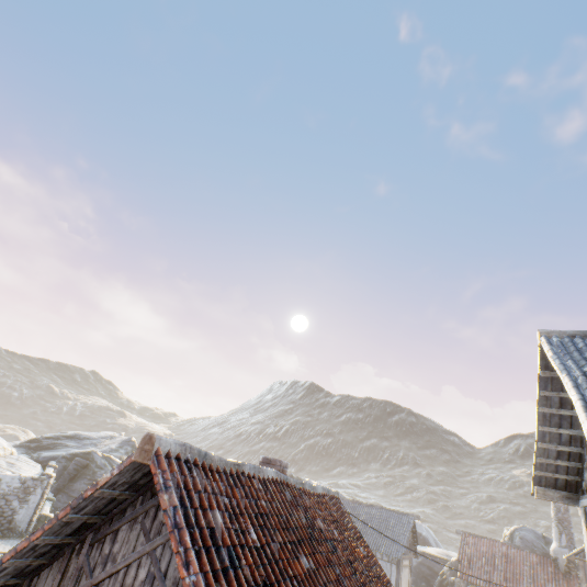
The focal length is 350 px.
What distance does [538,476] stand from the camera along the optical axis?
8.23m

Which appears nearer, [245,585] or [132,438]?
[245,585]

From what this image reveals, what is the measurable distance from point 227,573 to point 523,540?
38.4m

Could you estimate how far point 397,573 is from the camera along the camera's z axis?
1013 inches

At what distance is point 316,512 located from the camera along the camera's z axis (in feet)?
23.8

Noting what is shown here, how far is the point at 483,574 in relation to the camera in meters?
23.9

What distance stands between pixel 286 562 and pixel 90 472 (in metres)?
31.5

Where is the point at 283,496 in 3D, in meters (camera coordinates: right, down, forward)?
(-0.21, 3.71, 6.15)

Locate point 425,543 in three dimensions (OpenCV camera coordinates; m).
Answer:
(16.51, 32.07, 43.97)

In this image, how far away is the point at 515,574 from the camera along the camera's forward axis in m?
23.6

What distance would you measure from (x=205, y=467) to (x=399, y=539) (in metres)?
29.6

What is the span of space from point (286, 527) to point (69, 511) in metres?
3.24

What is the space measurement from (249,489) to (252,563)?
1.34 m

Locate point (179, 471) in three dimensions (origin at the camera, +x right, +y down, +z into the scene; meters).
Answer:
(-1.39, 2.16, 4.02)

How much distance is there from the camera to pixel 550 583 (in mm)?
22609

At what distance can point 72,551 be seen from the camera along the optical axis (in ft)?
13.9

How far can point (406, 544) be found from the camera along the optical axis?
26.4 meters

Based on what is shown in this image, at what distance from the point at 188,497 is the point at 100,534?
1.57m

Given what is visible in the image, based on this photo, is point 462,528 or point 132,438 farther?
point 462,528

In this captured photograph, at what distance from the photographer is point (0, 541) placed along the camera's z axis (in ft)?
53.8

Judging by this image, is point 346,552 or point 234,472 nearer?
point 234,472

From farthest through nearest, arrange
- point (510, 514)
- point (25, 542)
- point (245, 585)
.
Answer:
point (510, 514) > point (25, 542) > point (245, 585)

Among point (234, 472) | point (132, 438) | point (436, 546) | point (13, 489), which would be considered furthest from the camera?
point (436, 546)
